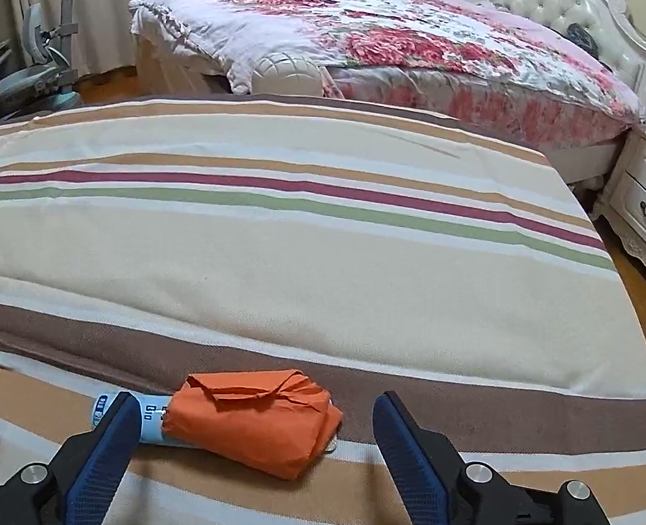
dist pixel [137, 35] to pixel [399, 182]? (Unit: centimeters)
184.3 centimeters
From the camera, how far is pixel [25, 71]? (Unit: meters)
1.444 meters
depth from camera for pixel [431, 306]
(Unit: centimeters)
17.4 centimeters
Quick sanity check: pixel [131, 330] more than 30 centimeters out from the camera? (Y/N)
N
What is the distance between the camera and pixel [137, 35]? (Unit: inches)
56.5 inches
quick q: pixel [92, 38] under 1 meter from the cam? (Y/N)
N
